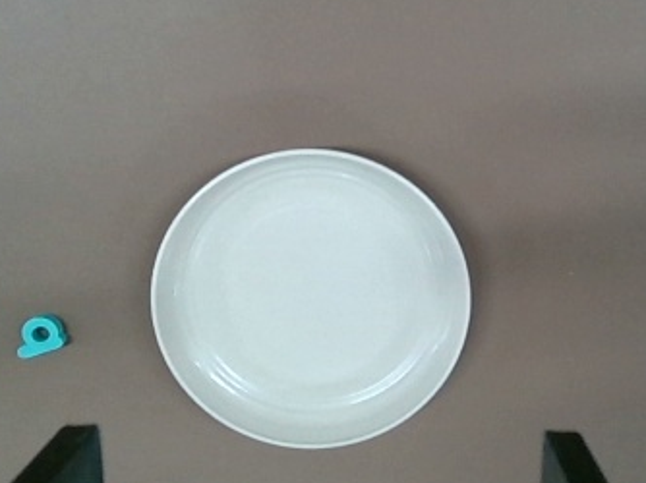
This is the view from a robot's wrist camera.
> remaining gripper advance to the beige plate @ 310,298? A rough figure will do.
Something like 32 cm.
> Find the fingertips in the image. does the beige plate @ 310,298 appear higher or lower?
The beige plate @ 310,298 is higher in the image.
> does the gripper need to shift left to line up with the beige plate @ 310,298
Yes.
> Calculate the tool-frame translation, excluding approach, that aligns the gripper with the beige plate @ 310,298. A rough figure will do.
Go 3 cm left and 6 cm down.
